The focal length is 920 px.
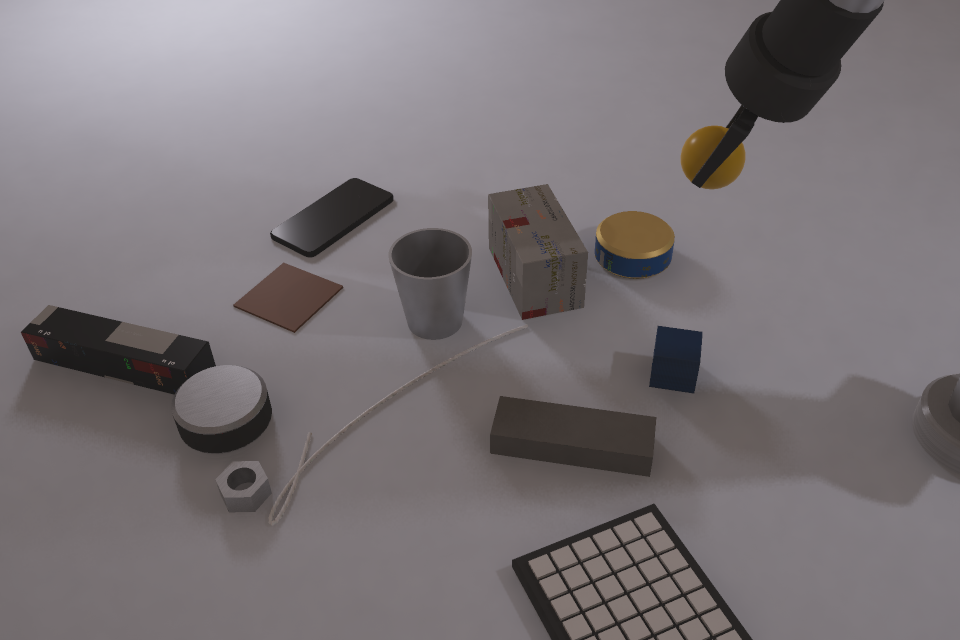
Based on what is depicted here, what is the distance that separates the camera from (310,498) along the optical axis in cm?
78.5

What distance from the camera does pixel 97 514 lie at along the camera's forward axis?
777 millimetres

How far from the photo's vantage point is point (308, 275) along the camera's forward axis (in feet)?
3.302

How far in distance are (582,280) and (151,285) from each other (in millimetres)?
468

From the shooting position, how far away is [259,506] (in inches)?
30.66

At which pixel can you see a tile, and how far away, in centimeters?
(288, 297), 97.9 centimeters

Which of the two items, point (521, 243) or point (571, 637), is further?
point (521, 243)

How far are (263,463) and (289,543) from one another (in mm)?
91

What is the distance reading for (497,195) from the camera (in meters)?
0.988

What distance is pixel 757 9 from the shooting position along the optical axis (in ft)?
4.933

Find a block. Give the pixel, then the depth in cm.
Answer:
[676, 359], 84.3 cm

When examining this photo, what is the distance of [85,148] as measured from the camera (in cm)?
122.0

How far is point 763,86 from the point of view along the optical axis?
2.421 feet

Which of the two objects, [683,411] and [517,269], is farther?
[517,269]

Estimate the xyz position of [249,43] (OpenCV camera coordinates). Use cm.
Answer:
(-36.2, -43.5, 144.6)

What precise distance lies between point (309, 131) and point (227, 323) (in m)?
0.387

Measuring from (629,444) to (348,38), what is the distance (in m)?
0.926

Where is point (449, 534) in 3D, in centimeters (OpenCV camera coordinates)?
(-2.5, 17.6, 75.5)

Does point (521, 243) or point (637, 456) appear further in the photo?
point (521, 243)
